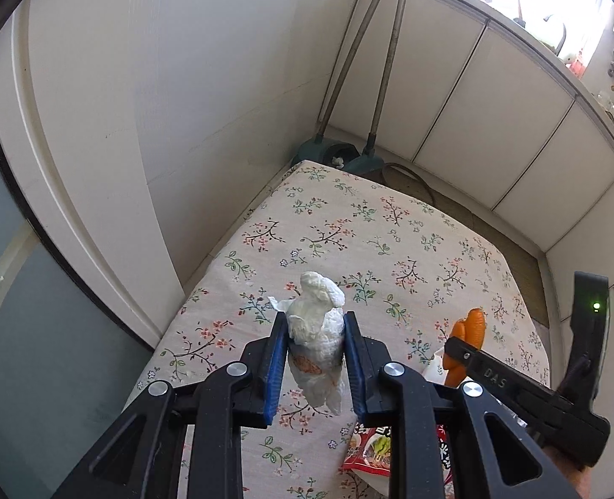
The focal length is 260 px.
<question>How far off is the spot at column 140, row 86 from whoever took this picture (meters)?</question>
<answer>0.206</answer>
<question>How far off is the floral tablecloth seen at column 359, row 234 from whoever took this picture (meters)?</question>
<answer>0.373</answer>
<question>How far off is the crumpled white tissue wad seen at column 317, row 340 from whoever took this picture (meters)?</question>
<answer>0.101</answer>
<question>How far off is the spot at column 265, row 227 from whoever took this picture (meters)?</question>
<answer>0.349</answer>
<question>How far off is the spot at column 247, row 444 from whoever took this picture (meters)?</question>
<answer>0.194</answer>
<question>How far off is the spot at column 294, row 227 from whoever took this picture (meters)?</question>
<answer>0.360</answer>
